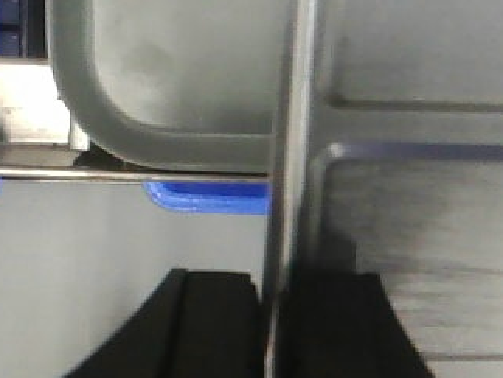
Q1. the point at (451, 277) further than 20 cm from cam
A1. no

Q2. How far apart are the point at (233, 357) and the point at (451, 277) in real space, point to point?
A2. 5.2 cm

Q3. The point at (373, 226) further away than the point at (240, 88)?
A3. no

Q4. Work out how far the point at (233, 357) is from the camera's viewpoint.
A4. 9.3 cm

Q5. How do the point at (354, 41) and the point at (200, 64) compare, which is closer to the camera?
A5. the point at (354, 41)

